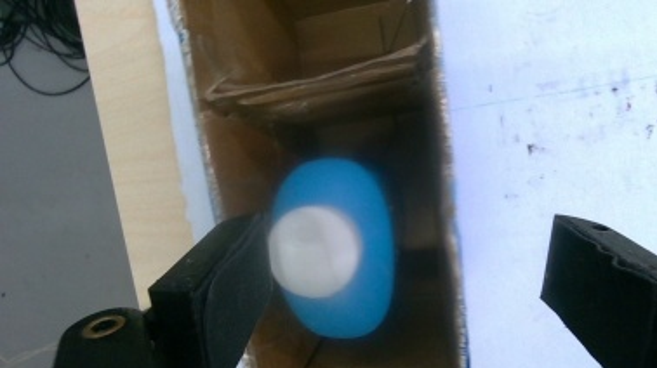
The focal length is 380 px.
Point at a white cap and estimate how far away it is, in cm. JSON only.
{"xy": [315, 247], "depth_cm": 12.7}
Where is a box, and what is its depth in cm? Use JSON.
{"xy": [346, 46], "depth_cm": 30.4}
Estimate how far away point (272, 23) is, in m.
0.255
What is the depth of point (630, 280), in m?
0.070
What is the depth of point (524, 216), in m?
0.308
